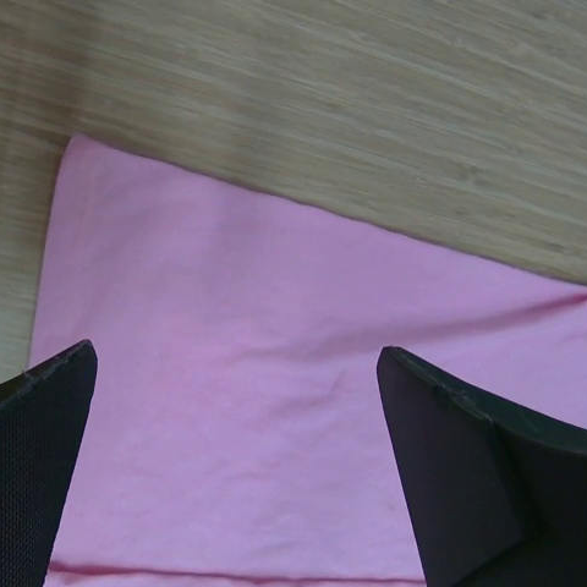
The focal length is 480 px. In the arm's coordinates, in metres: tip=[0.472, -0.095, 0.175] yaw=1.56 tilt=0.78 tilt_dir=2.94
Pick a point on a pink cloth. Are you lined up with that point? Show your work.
Pink cloth: at (239, 311)
Going straight down, the gripper lands at: (197, 296)
Gap right in the picture ≈ 0.027 m
Gap up in the picture ≈ -0.010 m
Picture right, in the arm's axes = (cos(yaw), sin(yaw)) = (cos(1.56), sin(1.56)) = (0.011, 1.000)
Picture up, in the arm's axes = (-sin(yaw), cos(yaw)) = (-1.000, 0.011)
Move = gap right × picture right + gap up × picture up = 0.027 × (0.011, 1.000) + (-0.010) × (-1.000, 0.011) = (0.010, 0.027) m
New position = tip + move = (0.472, -0.095) + (0.010, 0.027) = (0.482, -0.068) m
Distance to move = √(0.010² + 0.027²) = 0.029 m
Lined up (within 0.02 m)? 0.029 ≥ 0.02, so no
